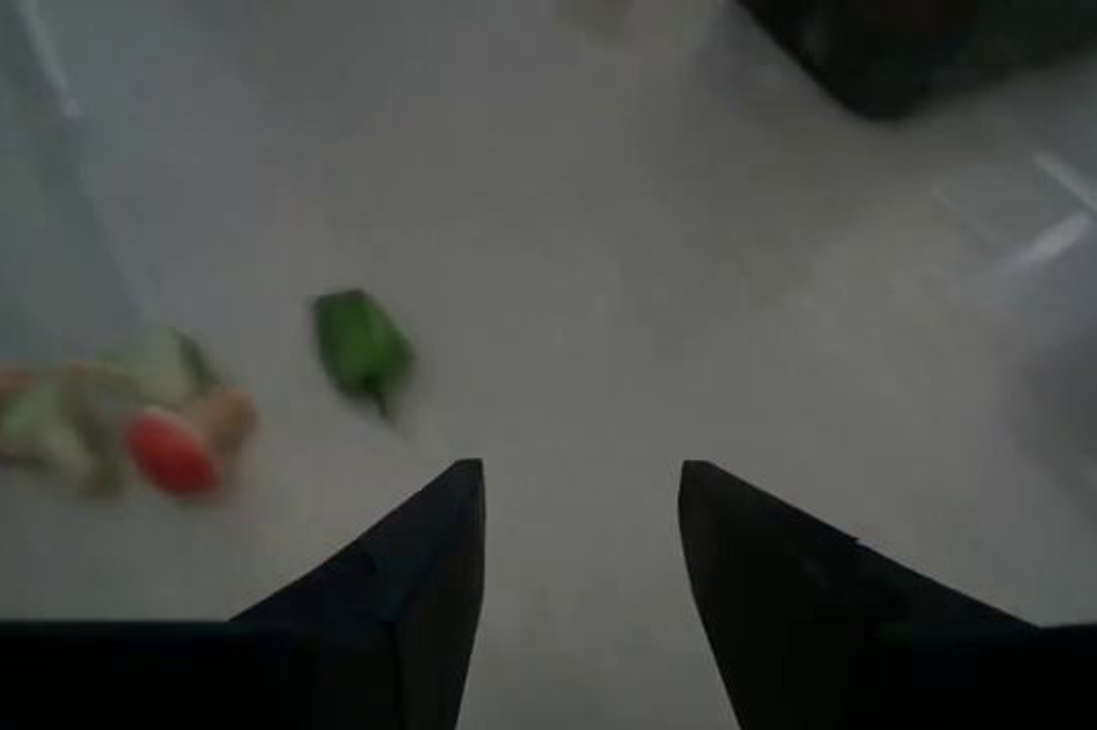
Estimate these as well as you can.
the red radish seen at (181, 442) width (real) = 3.4 centimeters.
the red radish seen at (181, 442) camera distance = 19.1 centimeters.
